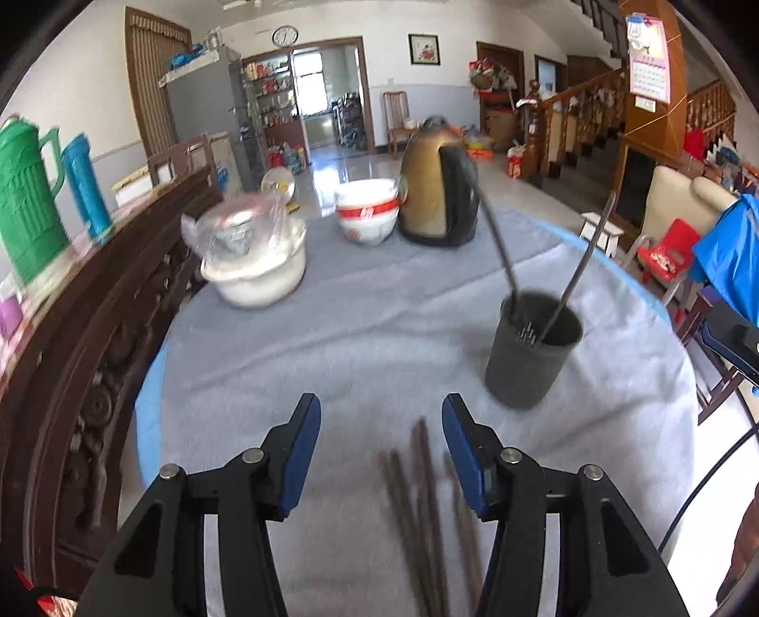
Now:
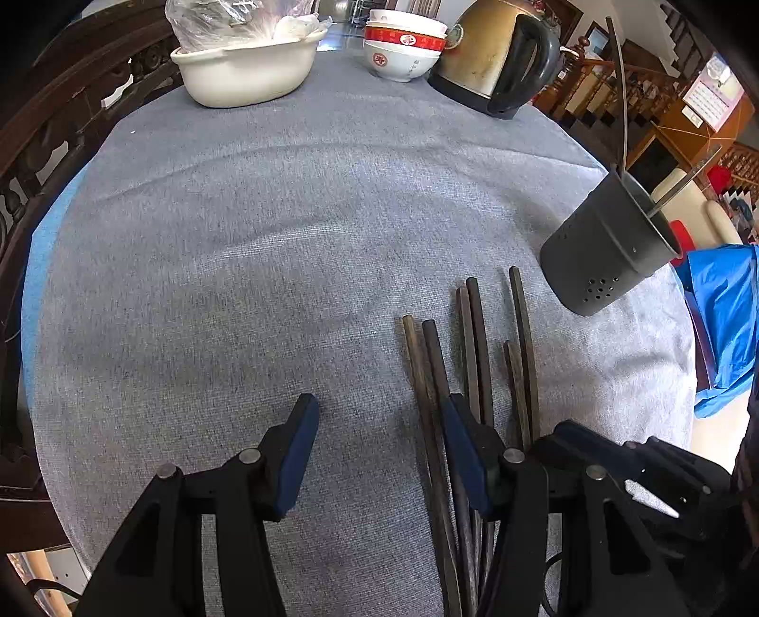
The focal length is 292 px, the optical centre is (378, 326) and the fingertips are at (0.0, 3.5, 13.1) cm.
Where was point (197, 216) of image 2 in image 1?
[260, 403]
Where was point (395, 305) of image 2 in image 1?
[376, 445]
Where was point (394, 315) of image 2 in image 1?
[376, 451]
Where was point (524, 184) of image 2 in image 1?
[477, 313]
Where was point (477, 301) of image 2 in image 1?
[427, 431]
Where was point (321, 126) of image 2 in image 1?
[321, 321]
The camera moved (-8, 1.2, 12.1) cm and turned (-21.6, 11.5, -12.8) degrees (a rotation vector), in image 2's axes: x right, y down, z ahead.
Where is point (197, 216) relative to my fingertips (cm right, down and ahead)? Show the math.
Same point in image 1: (260, 403)
Lens distortion: too large to triangulate
Depth by eye ≈ 15.8 cm
Right of the camera ≈ -12.1 cm
Down from the camera ≈ -7.4 cm
From the fingertips = (right, down, depth) − fingertips = (-12.1, -7.4, 15.8) − (0.0, 3.5, 13.1) = (-12.1, -10.9, 2.7) cm
Between the fingers? no
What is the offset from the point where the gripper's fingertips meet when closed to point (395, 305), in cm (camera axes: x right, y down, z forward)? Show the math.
Same point in image 1: (376, 445)
Lens distortion: small
With the camera's turn undone = (376, 445) rotated by (21.6, -11.5, 12.8) degrees = (305, 321)
Shift in x = 305 − 395 = -90 px
Pixels from centre = 305 − 378 = -73 px
Depth = (focal length × move right − pixels from centre × move ahead) ÷ shift = (292 × (-8) − (-73) × 12.1) ÷ (-90) = (-2336 − (-883.3)) ÷ (-90) = -1452.7 ÷ (-90) = 16.1 cm
Right of the camera = (x − centre x) × depth ÷ focal length = (395 − 378) × 16.1 ÷ 292 = 0.9 cm
Down from the camera = (y − centre y) × depth ÷ focal length = (305 − 326) × 16.1 ÷ 292 = -1.2 cm
From the fingertips = (right, down, depth) − fingertips = (0.9, -1.2, 16.1) − (0.0, 3.5, 13.1) = (0.9, -4.7, 3.0) cm
Between the fingers? no
